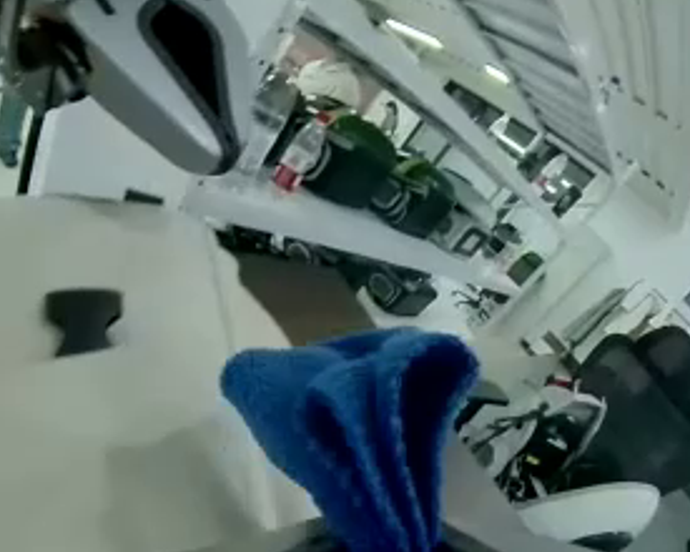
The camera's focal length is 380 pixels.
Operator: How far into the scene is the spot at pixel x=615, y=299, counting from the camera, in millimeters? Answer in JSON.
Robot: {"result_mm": 4095}
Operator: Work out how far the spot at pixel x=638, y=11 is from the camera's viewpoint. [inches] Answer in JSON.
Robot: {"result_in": 69.2}
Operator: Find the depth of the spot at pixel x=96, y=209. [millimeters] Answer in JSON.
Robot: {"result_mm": 200}
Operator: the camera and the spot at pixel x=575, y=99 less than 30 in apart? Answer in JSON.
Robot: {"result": false}
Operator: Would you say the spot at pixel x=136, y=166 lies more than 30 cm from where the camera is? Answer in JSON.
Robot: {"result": true}
